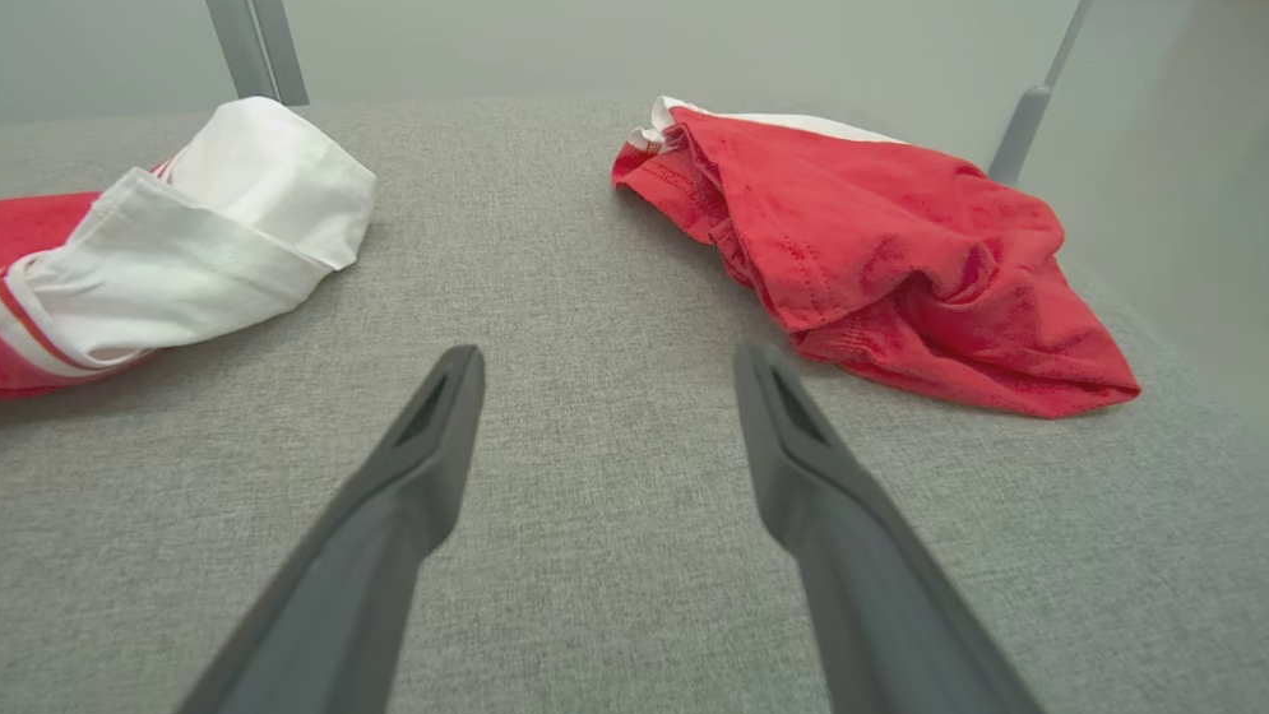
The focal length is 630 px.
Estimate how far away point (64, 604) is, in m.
0.158
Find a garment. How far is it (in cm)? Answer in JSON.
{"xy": [888, 251], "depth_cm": 19.6}
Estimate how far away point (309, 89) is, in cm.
72.2
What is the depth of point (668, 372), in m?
0.223
